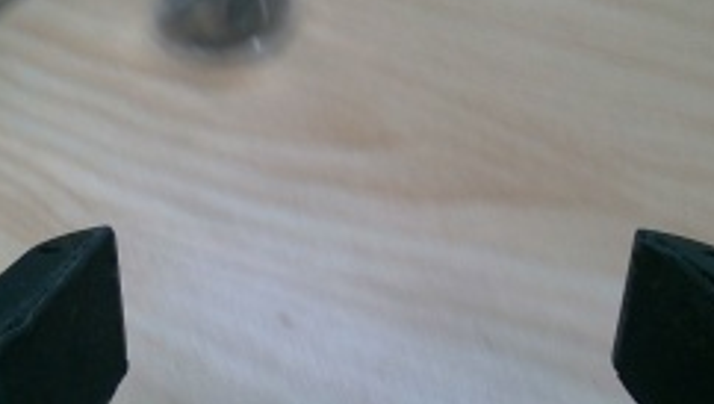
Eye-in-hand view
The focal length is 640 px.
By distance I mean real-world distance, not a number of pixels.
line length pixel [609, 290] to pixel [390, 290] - 0.055 m
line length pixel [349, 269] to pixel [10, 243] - 0.087 m
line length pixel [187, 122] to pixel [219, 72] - 0.025 m
